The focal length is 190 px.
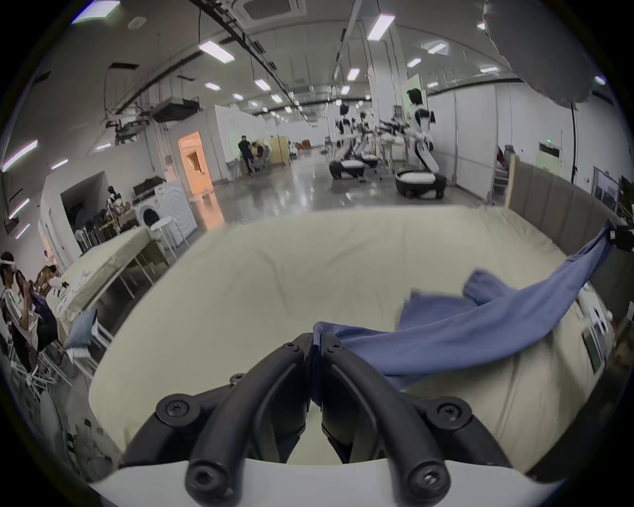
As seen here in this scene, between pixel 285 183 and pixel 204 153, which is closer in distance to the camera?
pixel 285 183

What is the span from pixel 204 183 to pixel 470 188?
836.3cm

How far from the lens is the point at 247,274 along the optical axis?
591mm

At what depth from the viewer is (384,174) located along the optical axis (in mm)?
3728

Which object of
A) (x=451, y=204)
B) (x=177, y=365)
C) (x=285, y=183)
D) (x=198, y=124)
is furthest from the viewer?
(x=198, y=124)

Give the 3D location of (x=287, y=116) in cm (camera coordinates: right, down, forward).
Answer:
(-121.0, -565.3, 629.1)

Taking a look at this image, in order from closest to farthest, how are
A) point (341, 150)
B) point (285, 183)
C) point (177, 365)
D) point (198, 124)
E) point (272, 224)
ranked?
point (177, 365)
point (272, 224)
point (341, 150)
point (285, 183)
point (198, 124)

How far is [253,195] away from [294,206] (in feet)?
5.144

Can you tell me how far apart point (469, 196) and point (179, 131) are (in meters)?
9.092

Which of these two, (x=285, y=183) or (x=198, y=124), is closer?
(x=285, y=183)

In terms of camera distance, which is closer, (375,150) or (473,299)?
(473,299)

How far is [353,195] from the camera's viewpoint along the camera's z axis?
2675 millimetres

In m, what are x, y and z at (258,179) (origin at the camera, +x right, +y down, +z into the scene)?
(-1.841, -2.352, 5.390)

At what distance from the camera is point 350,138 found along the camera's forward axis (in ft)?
10.323

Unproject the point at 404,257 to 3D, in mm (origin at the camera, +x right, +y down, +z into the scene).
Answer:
(276, 11, 558)

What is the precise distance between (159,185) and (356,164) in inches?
133.45

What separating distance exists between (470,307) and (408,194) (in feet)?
7.669

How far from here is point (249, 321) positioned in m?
0.427

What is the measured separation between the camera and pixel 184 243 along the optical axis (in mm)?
2082

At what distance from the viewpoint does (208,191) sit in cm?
557.4

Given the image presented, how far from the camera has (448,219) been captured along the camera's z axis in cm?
74.9

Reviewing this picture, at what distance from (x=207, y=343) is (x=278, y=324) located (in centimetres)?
18.8

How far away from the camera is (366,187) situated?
116.57 inches
